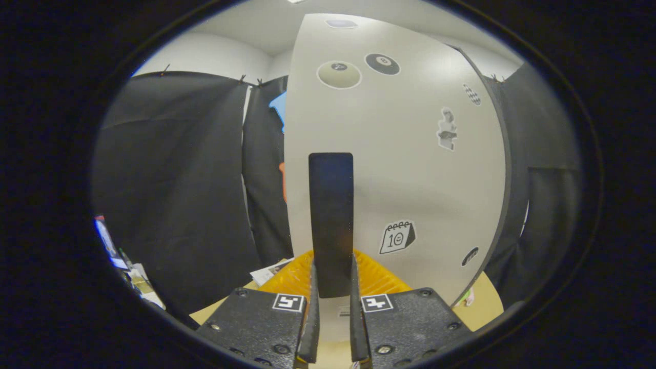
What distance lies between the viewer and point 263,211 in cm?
80.0

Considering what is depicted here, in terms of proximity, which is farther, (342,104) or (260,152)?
(260,152)

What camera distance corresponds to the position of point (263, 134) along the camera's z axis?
761 millimetres

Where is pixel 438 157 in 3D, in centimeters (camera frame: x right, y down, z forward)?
(11.2, -4.2, 15.1)

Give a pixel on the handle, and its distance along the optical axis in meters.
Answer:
(331,220), 0.113 meters

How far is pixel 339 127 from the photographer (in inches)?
5.56

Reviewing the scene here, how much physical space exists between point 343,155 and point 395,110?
0.09 m

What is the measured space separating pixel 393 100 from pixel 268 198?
763mm

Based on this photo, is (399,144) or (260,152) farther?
(260,152)

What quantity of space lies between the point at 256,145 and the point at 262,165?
12.9 centimetres

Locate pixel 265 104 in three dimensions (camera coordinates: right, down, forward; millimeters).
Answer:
(-368, -543, 746)

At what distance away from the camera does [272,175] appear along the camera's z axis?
771 mm

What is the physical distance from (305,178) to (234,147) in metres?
0.84

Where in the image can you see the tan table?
(484, 307)

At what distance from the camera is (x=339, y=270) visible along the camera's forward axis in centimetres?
11.8

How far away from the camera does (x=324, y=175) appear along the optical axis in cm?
10.9

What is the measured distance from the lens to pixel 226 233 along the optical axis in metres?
0.73

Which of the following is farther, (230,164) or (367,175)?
(230,164)

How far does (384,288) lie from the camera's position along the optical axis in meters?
0.08

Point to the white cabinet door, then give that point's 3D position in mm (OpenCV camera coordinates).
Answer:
[410, 169], at (75, -24, 151)
